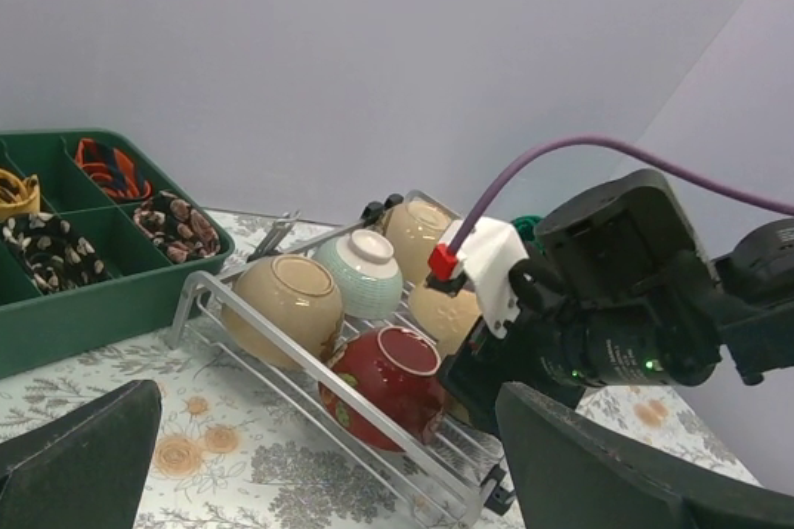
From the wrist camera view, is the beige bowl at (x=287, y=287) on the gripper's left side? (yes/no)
yes
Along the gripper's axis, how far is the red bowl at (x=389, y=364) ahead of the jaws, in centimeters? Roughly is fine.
19 centimeters
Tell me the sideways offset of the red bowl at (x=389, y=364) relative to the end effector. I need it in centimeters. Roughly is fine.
5 centimeters right
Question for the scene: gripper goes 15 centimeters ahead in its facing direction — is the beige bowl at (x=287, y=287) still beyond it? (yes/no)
yes
